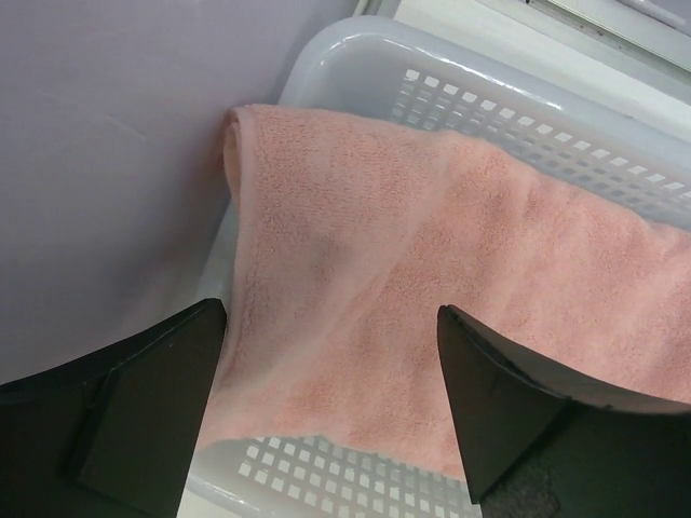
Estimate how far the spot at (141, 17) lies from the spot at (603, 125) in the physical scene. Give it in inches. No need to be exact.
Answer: approximately 8 in
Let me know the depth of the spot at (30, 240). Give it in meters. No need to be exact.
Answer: approximately 0.10 m
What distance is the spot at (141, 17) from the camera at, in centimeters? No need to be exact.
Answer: approximately 10 cm
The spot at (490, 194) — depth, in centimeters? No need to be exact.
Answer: approximately 22 cm
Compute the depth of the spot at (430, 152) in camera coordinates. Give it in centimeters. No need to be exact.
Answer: approximately 19 cm
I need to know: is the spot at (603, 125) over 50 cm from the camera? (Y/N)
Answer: N
